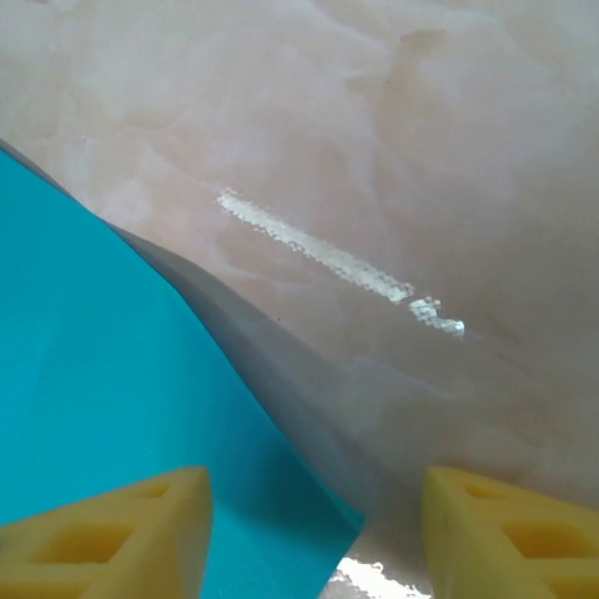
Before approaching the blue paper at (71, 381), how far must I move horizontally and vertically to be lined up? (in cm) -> left: 6.3, then up: 0.0
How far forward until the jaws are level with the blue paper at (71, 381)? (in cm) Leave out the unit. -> 3.6
